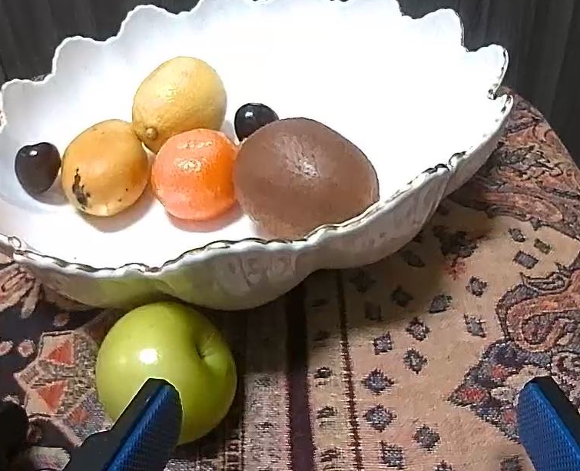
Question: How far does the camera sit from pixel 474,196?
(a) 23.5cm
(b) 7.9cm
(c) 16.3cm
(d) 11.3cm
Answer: a

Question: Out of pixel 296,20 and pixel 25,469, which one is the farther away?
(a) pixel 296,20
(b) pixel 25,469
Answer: a

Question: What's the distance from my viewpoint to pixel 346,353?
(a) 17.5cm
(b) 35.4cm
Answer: a

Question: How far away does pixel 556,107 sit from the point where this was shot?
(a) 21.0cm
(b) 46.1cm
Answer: b

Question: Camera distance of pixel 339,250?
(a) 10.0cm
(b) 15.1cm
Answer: b

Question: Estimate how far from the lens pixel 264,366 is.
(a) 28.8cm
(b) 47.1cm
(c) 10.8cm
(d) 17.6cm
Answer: d

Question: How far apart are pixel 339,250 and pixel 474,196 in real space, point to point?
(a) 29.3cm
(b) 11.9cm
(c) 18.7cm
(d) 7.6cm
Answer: b

